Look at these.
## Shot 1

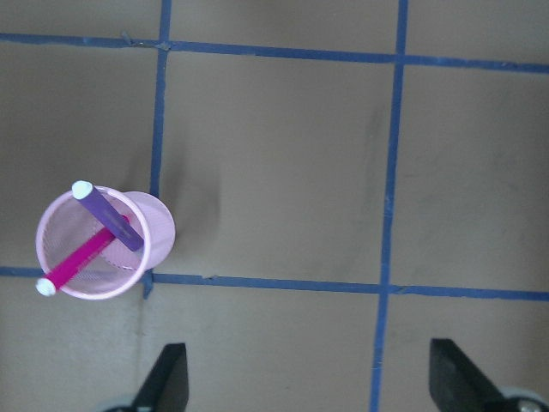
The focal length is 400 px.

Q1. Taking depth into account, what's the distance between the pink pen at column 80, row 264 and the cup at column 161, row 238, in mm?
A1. 68mm

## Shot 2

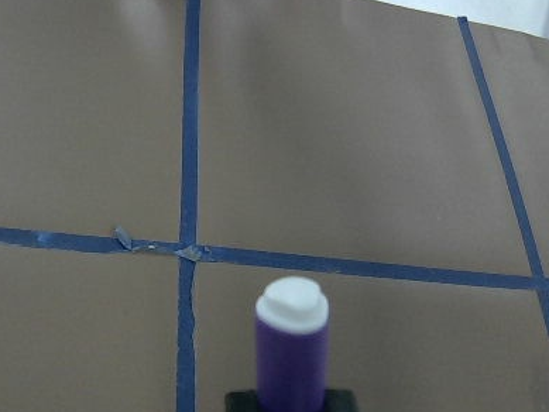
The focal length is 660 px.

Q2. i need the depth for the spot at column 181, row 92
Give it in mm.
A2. The depth is 401mm.

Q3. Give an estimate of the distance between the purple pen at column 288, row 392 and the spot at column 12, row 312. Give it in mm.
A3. It comes to 214mm.

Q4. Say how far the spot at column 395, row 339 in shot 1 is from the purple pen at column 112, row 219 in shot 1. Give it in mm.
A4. Somewhere around 308mm.

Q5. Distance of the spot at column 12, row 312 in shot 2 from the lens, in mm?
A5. It's about 313mm away.

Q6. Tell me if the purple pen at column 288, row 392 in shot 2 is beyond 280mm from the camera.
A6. No.

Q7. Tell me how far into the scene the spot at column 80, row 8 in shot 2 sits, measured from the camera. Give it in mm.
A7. 400mm, roughly.

